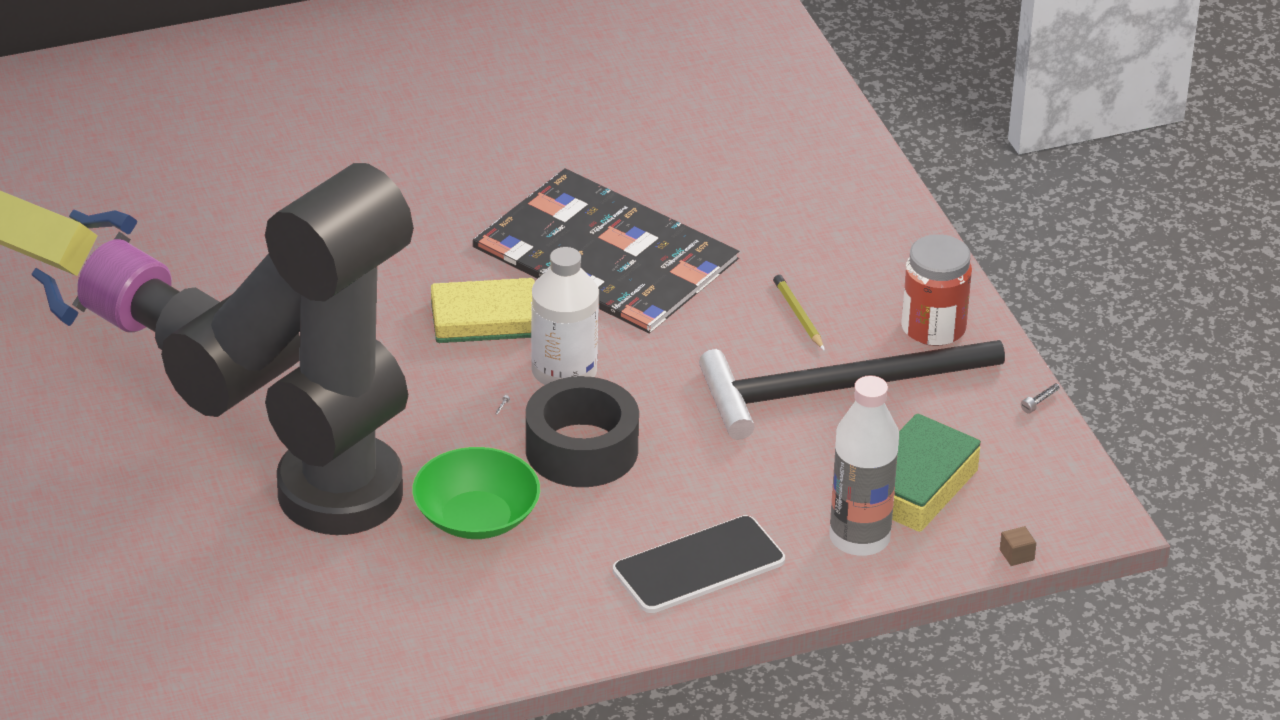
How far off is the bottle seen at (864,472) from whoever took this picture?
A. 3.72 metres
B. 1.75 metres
A
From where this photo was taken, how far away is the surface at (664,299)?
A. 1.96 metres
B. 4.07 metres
B
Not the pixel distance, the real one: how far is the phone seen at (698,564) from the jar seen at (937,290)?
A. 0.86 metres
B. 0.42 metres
B
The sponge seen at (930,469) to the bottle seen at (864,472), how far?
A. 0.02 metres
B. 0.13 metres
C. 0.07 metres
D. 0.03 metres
B
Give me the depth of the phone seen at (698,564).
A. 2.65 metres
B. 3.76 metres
B
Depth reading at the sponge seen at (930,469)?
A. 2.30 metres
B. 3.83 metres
B
